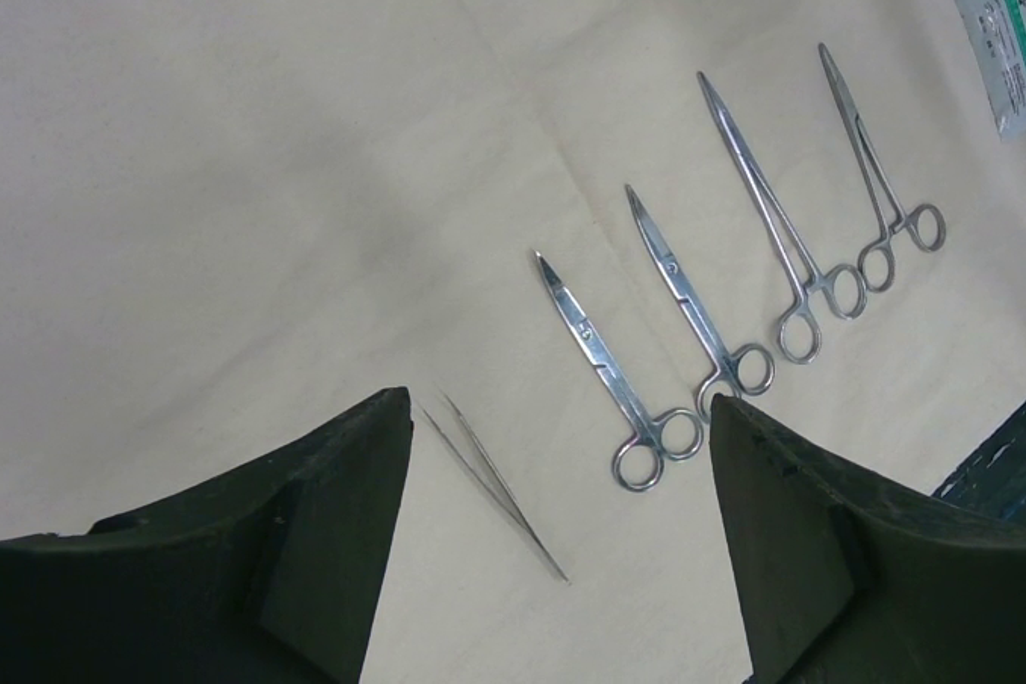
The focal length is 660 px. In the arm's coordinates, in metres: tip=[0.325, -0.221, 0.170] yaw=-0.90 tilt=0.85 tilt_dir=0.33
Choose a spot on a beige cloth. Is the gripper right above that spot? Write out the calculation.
Beige cloth: pixel (264, 150)
Spot straight below the gripper: (442, 338)
Gap right in the picture ≈ -0.069 m
Gap up in the picture ≈ 0.078 m
Picture right, in the arm's axes = (cos(yaw), sin(yaw)) = (cos(-0.90), sin(-0.90)) = (0.622, -0.783)
Picture up, in the arm's axes = (-sin(yaw), cos(yaw)) = (0.783, 0.622)
Move = gap right × picture right + gap up × picture up = -0.069 × (0.622, -0.783) + 0.078 × (0.783, 0.622) = (0.018, 0.103) m
Goal = tip + move = (0.325, -0.221) + (0.018, 0.103) = (0.343, -0.118) m
Distance to move = √(0.018² + 0.103²) = 0.105 m
Lined up (within 0.02 m)? 0.105 ≥ 0.02, so no
